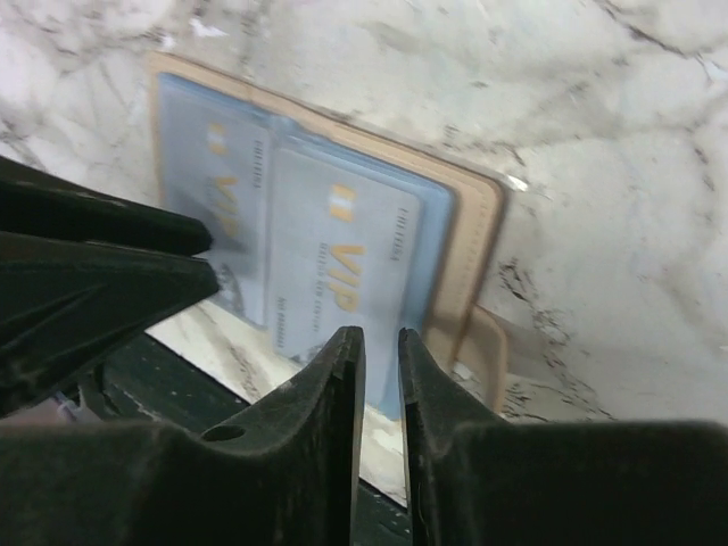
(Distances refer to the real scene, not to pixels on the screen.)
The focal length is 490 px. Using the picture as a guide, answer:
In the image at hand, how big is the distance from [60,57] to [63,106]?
0.03 meters

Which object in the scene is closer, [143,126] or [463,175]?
[463,175]

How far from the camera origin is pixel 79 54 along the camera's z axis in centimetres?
24.6

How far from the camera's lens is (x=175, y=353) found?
0.977ft

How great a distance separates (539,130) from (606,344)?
6.0 cm

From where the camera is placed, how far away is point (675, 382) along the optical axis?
12.2 cm

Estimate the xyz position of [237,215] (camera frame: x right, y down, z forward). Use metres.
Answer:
(-0.050, -0.023, 0.202)

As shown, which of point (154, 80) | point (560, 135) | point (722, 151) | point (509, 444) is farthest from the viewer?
point (154, 80)

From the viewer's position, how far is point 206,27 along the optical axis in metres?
0.18

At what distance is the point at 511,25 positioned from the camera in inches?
4.64

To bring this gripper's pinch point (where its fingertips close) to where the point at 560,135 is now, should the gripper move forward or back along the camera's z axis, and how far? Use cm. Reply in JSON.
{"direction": "back", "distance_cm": 2.9}

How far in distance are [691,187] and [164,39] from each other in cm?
19.5

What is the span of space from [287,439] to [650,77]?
104 mm

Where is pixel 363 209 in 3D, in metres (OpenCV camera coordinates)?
(0.000, -0.020, 0.162)

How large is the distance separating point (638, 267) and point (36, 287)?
16.9cm

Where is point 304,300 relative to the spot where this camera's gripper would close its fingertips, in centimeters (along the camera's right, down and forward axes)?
(-2.8, -0.9, 4.7)

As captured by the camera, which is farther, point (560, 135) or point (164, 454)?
point (560, 135)

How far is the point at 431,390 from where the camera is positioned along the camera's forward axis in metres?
0.09

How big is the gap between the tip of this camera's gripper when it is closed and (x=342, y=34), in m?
0.09

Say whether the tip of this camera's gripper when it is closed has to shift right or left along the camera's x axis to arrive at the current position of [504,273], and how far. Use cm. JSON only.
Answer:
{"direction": "right", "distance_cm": 3.6}

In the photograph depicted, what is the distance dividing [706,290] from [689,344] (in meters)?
0.01

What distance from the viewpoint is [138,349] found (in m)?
0.33

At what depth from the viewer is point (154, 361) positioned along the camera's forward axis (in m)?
0.32

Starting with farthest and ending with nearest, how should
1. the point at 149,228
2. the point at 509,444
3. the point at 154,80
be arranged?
the point at 154,80, the point at 149,228, the point at 509,444

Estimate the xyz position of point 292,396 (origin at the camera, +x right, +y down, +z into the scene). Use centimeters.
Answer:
(-1.3, 2.3, 9.2)

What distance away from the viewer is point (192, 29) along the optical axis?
190mm

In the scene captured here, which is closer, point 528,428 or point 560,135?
point 528,428
